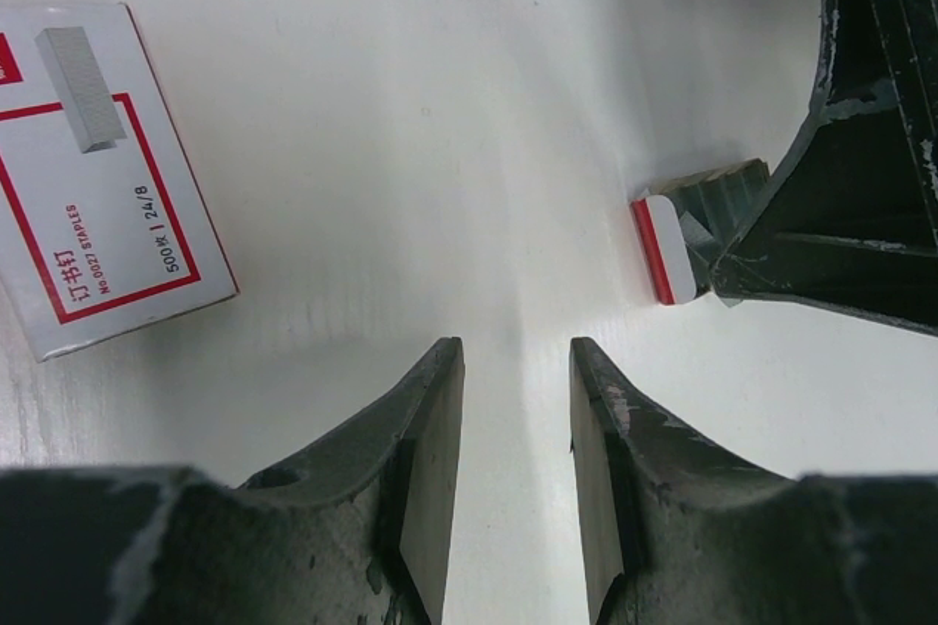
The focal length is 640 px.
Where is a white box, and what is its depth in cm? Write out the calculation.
Position in the image: (68, 160)
Endpoints: (8, 9), (132, 329)
Span in the image = sqrt((132 - 8)**2 + (329 - 9)**2) = 343 px
Physical span ~ 6.8 cm
Distance from the camera = focal length * physical span / span in the image = 640 * 6.8 / 343 = 12.7 cm
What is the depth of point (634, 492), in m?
0.067
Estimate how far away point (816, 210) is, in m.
0.174
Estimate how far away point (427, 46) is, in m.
0.188
